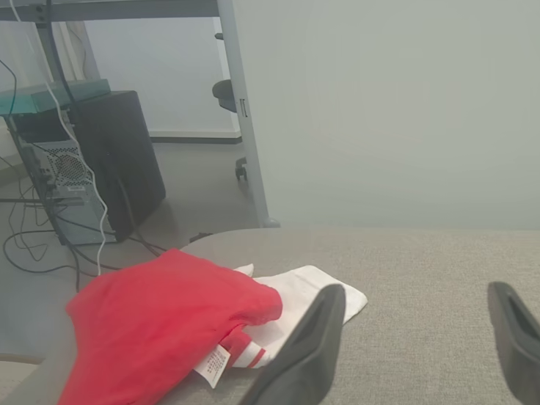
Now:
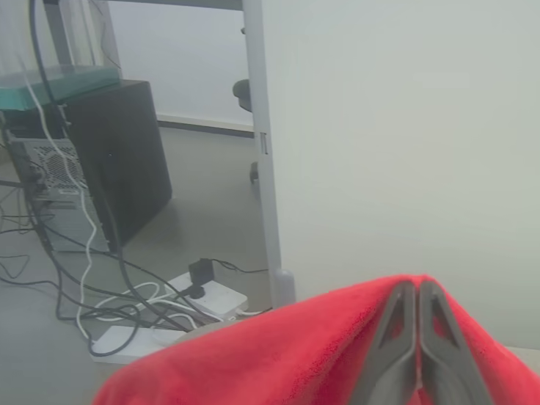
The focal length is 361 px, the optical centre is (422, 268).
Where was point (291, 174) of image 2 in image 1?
[268, 131]
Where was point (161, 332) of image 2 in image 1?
hidden
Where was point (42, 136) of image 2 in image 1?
[51, 138]
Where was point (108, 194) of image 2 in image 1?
[111, 189]
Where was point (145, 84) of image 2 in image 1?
[133, 93]
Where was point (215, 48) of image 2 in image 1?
[191, 61]
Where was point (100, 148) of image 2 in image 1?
[100, 148]
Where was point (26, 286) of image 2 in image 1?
[46, 274]
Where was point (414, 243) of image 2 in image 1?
[375, 181]
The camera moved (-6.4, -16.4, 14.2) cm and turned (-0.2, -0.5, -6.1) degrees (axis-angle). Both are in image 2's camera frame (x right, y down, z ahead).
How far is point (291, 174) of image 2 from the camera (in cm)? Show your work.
In image 1: (268, 131)
Lens distortion: small
With the camera's turn undone = (268, 131) rotated by (0.2, 0.5, 6.1) degrees = (287, 115)
Disparity in y = 115 - 174 = -59 px
Pixels from centre = 115 - 268 = -153 px
Depth = (focal length * move down - pixels from centre * move ahead) / disparity = (361 * (-16.4) - (-153) * 14.2) / (-59) = (-5920.4 - (-2172.6)) / (-59) = -3747.8 / (-59) = 63.5 cm
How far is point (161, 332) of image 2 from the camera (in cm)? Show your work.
In image 1: hidden, so can't triangulate
Depth: about 85.8 cm
